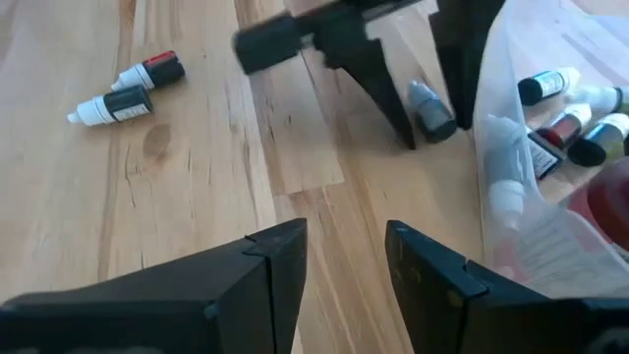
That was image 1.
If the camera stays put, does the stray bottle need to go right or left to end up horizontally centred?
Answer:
left
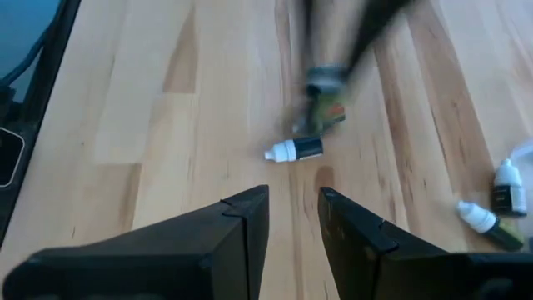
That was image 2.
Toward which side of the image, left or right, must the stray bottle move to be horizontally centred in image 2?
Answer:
left
